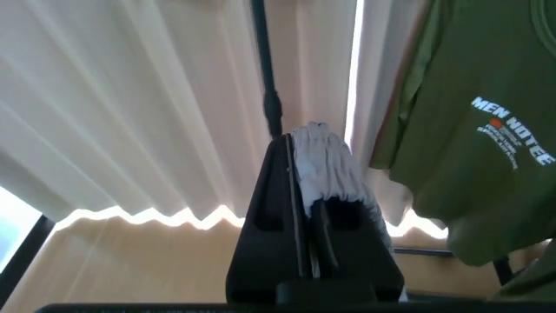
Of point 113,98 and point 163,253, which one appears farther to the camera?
point 163,253

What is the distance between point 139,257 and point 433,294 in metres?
1.178

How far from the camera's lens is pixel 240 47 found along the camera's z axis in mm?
623

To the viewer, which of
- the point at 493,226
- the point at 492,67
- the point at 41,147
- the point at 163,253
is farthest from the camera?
the point at 163,253

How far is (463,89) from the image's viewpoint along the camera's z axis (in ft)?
1.632

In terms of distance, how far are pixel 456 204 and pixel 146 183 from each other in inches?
38.44

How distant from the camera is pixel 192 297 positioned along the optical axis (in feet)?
3.601

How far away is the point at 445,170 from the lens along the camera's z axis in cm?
61.2

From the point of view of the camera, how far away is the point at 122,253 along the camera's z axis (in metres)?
1.267

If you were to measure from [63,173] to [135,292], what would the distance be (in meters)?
0.552

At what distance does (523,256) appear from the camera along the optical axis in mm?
1004

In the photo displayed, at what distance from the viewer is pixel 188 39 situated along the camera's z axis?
60.1cm

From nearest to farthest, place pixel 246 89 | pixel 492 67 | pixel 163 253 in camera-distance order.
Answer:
pixel 492 67 → pixel 246 89 → pixel 163 253

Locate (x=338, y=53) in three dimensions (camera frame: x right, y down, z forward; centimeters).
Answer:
(13.5, -21.1, 58.9)

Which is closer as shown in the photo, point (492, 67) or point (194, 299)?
point (492, 67)

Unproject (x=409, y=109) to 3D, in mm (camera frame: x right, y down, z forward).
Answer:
(311, -105, 645)

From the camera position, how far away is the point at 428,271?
104.0 cm

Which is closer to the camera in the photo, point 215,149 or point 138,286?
point 215,149

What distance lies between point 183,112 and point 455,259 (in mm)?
1095

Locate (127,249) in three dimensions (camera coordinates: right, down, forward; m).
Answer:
(-0.653, 0.426, 1.272)

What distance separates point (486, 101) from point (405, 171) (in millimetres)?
319

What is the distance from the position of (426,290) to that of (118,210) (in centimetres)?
135.0

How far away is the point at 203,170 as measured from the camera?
41.50 inches
